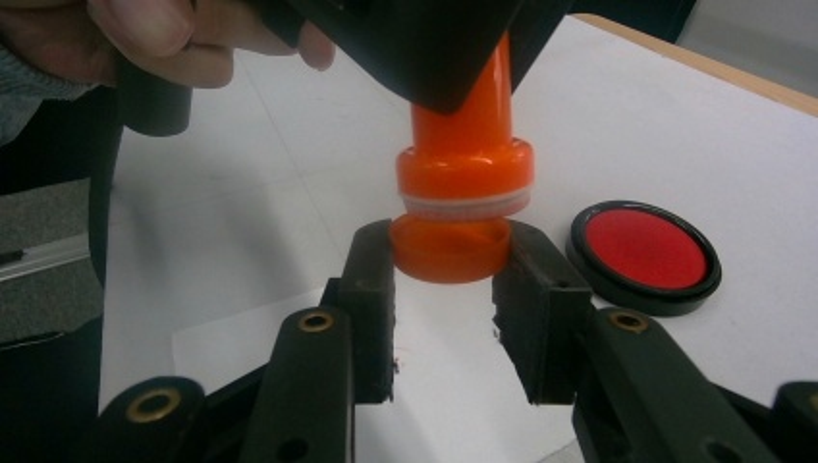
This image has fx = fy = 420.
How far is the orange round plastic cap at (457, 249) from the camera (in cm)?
8.0
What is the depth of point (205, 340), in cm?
17.6
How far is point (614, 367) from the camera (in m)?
0.060
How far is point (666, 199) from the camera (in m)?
0.251
